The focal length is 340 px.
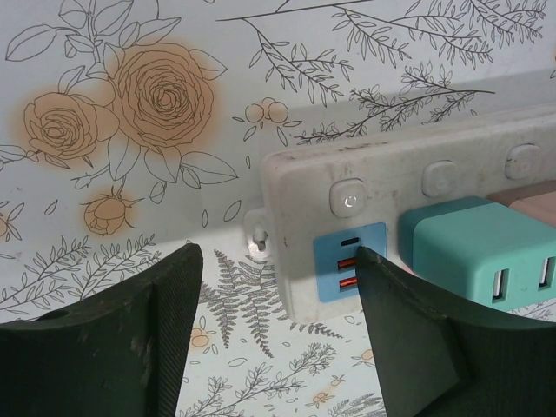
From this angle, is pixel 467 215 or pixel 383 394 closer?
pixel 383 394

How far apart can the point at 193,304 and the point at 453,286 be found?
0.320 ft

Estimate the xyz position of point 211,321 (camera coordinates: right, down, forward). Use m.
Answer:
(-0.034, 0.060, 0.182)

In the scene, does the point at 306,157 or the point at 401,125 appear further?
the point at 401,125

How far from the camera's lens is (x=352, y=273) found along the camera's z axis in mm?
153

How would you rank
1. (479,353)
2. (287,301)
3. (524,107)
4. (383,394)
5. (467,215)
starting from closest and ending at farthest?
(479,353) → (383,394) → (467,215) → (287,301) → (524,107)

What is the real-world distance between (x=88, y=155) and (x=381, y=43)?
0.136 m

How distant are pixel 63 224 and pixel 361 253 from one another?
129 millimetres

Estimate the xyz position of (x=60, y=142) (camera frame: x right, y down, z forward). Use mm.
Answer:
(-87, -27, 137)

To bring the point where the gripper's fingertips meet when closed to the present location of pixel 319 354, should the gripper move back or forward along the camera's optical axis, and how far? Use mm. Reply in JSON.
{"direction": "forward", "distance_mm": 57}

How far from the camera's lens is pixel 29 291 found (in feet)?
0.509

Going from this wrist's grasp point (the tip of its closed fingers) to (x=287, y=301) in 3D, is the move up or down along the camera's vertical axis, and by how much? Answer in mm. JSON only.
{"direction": "down", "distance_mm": 23}

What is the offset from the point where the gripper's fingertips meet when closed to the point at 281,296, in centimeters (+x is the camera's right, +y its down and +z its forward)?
(0.2, 2.4, 1.6)

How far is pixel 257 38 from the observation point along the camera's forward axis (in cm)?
13.9

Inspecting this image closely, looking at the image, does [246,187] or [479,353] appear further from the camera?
[246,187]

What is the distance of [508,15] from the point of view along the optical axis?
0.159 metres

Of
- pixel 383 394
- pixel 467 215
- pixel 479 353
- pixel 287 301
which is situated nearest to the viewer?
pixel 479 353

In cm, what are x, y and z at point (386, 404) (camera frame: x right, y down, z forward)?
(3.5, 6.2, 10.7)

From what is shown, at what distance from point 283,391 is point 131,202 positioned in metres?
0.148

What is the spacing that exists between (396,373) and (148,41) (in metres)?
0.145

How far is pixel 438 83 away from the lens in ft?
0.534

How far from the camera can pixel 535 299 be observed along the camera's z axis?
11.8 cm

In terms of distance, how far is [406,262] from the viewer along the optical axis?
0.152 meters

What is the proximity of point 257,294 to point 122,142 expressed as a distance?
100 mm

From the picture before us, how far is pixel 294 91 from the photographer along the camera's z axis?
15.0 centimetres

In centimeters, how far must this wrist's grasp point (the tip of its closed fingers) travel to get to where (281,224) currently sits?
1.7

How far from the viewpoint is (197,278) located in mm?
141
